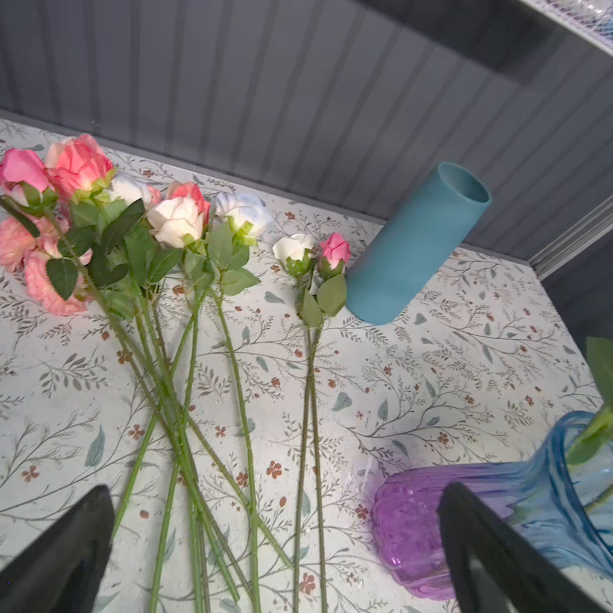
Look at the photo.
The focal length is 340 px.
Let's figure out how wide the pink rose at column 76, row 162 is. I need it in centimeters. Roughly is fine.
6 centimeters

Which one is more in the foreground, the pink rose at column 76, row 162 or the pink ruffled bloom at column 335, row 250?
the pink rose

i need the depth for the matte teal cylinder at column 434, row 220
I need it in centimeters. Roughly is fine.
39 centimeters

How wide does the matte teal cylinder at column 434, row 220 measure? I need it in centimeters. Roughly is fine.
8 centimeters

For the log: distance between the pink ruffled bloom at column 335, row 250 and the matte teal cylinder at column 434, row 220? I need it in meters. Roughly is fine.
0.16 meters

